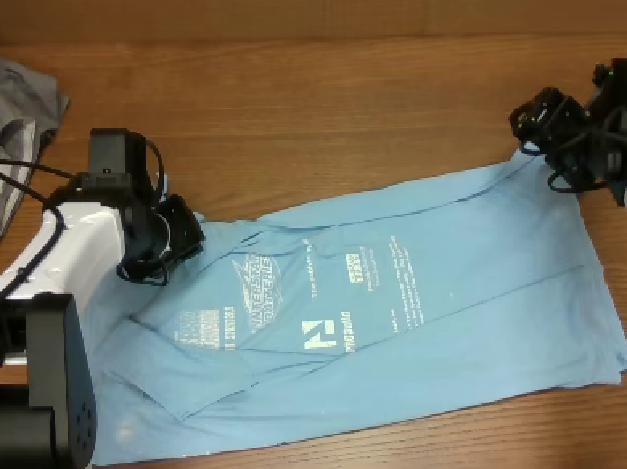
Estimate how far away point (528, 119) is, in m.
0.851
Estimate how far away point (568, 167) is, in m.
0.861
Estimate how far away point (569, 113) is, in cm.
83.8
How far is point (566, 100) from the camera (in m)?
0.832
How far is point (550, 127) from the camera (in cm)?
83.7
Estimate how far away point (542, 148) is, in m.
0.843
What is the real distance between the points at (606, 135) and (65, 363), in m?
0.593
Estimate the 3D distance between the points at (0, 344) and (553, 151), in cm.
62.7
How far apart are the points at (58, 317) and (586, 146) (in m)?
0.592
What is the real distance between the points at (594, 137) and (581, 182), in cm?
9.0
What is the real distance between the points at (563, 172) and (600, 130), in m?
0.087
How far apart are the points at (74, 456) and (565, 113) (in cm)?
64.2
